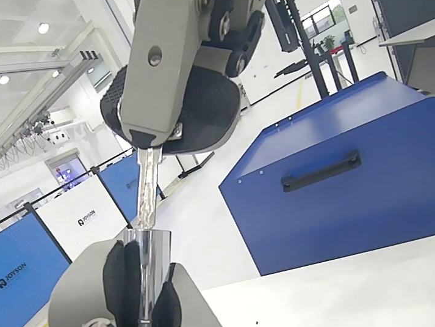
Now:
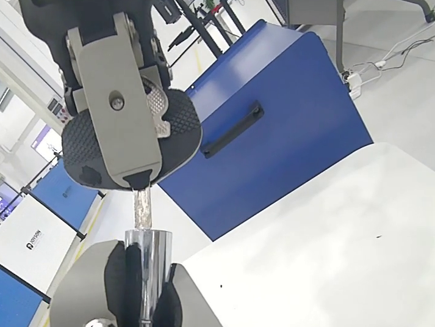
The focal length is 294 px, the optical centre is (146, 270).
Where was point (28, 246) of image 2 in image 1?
[80, 222]
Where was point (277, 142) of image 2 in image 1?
[364, 198]
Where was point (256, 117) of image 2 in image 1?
[351, 165]
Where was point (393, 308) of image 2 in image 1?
out of view
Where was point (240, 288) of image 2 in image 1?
out of view
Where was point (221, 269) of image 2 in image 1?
[263, 306]
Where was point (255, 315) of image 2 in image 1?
out of view
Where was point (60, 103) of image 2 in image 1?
hidden
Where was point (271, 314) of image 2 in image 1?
out of view
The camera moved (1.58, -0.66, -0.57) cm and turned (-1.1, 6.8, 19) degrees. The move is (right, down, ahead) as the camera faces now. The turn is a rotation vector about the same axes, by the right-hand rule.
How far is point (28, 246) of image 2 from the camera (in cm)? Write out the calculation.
Same point in image 1: (80, 222)
Lens distortion: small
With the camera's turn undone = (80, 222) rotated by (1.1, -6.8, -19) degrees = (29, 245)
Shift in x = 29 - 28 = 1 px, too small to triangulate
Estimated depth ≈ 390.6 cm
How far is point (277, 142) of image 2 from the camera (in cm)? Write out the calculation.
Same point in image 1: (364, 198)
Lens distortion: too large to triangulate
Estimated depth ≈ 59.5 cm
